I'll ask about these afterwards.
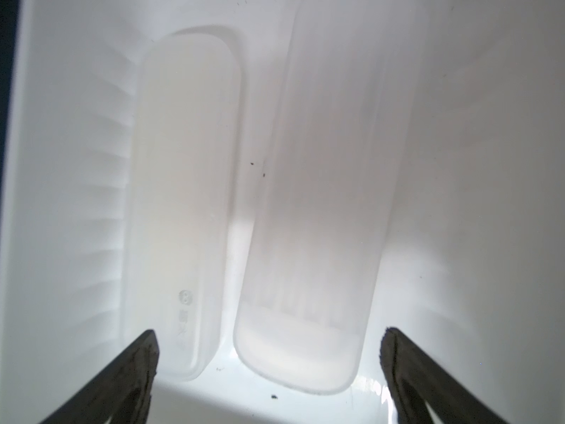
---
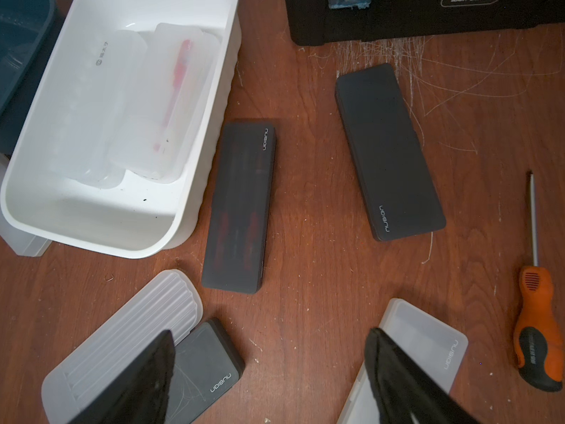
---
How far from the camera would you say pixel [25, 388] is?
11.8 inches

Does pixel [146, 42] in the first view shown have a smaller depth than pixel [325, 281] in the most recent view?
yes

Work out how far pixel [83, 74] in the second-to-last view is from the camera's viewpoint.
5.4 inches

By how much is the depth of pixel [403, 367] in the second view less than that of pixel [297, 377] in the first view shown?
3.4 inches

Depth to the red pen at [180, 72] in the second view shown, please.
11.7 inches

